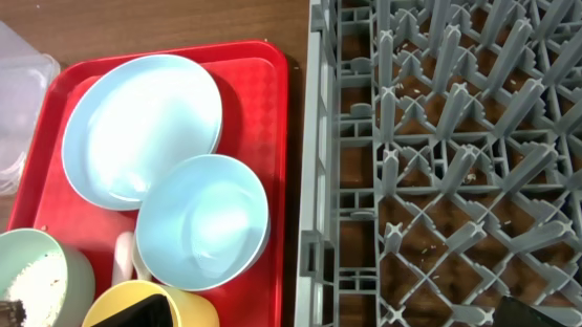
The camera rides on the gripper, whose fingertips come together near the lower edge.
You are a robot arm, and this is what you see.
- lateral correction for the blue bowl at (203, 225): left
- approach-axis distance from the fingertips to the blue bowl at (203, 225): 21 cm
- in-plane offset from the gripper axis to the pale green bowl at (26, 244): left by 29 cm, down by 11 cm
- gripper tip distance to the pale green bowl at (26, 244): 37 cm
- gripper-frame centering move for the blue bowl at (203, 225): left by 13 cm, down by 10 cm
